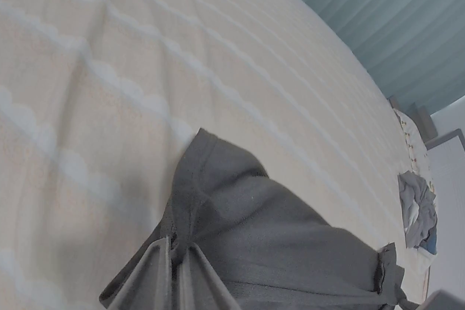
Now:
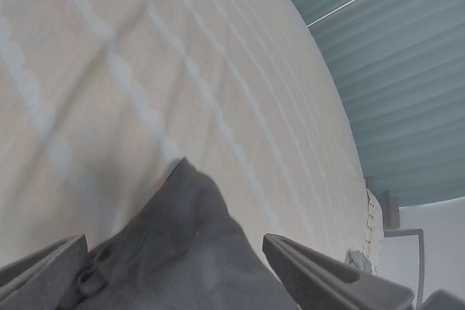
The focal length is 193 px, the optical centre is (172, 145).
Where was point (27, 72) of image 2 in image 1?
[18, 105]
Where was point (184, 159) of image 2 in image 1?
[201, 130]
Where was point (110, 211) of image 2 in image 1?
[142, 206]
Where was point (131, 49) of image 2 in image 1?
[107, 50]
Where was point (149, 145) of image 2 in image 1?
[158, 130]
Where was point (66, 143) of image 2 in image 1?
[77, 155]
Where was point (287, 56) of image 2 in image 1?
[263, 6]
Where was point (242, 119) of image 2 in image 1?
[242, 76]
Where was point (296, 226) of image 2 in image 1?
[338, 164]
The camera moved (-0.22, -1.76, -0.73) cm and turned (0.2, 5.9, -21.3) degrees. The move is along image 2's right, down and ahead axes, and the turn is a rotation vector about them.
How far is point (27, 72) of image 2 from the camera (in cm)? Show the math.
Same point in image 1: (18, 105)
Lens distortion: too large to triangulate
Depth by eye ≈ 11.3 cm
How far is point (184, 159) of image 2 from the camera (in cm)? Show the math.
Same point in image 1: (201, 130)
Lens distortion: small
Corrected for the turn = (201, 130) rotated by (-0.2, -5.9, 21.3) degrees = (185, 139)
Parallax in y = 139 - 159 = -20 px
Pixels from centre = 139 - 145 = -6 px
Depth = (focal length · move down - pixels from centre · move ahead) / parallax = (193 · (-1.76) - (-6) · (-0.73)) / (-20) = (-339.68 - 4.38) / (-20) = -344.06 / (-20) = 17.2 cm
